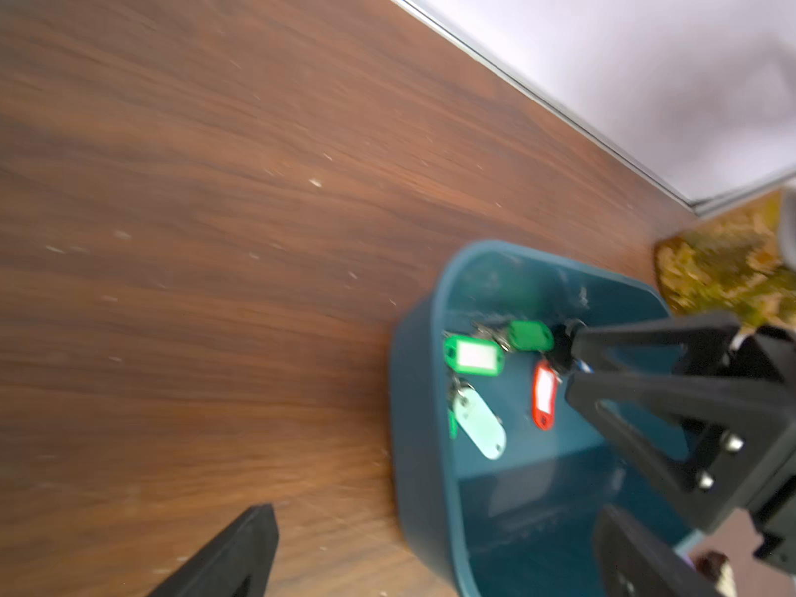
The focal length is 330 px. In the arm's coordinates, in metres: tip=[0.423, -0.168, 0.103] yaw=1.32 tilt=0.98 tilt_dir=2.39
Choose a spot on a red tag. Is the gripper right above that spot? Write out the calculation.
Red tag: at (545, 378)
Where the gripper would land: (326, 488)
Offset right in the image ≈ 0.158 m
Offset up in the image ≈ 0.063 m
Image right, in the arm's axes = (cos(yaw), sin(yaw)) = (cos(1.32), sin(1.32)) = (0.248, 0.969)
Image up, in the arm's axes = (-sin(yaw), cos(yaw)) = (-0.969, 0.248)
Move = offset right × image right + offset up × image up = 0.158 × (0.248, 0.969) + 0.063 × (-0.969, 0.248) = (-0.022, 0.169) m
Target = tip + move = (0.423, -0.168) + (-0.022, 0.169) = (0.401, 0.001) m
Length of the move = √((-0.022)² + 0.169²) = 0.170 m
Lined up (within 0.02 m)? 0.170 ≥ 0.02, so no
